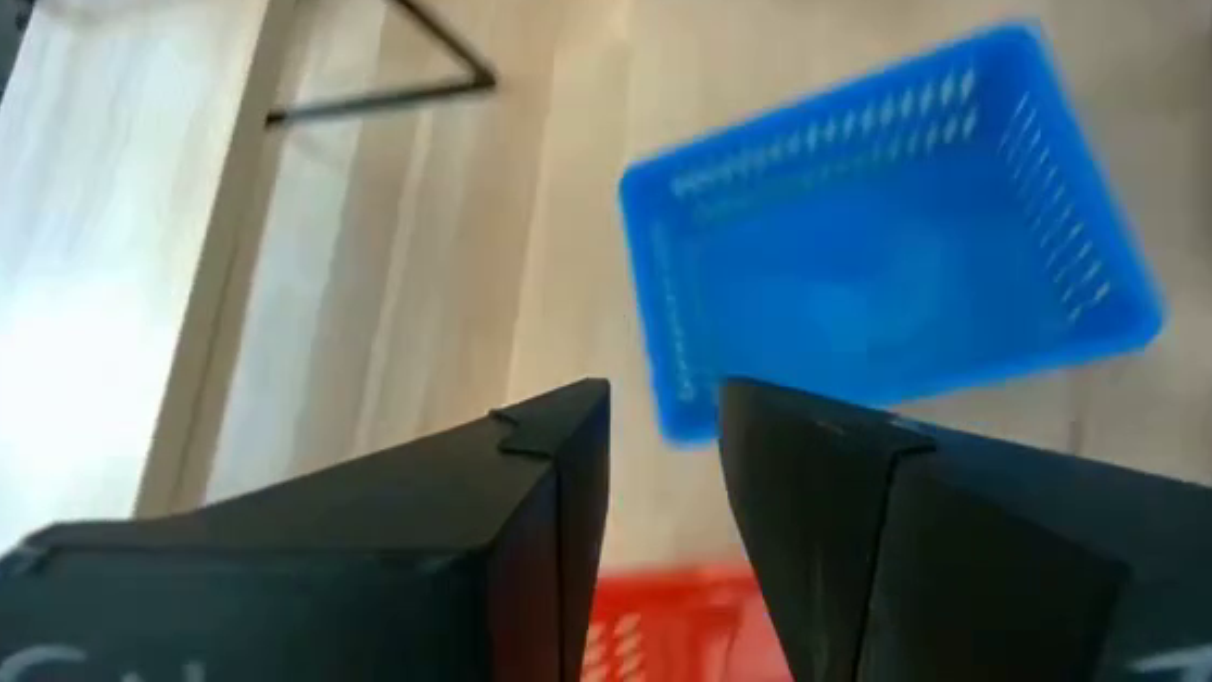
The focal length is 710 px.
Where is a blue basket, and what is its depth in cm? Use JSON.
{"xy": [885, 259], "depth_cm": 31.1}
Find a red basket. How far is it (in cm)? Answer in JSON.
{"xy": [683, 624], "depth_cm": 29.1}
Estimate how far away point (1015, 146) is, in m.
0.281
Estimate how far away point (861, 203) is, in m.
0.322
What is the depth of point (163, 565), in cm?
3.6
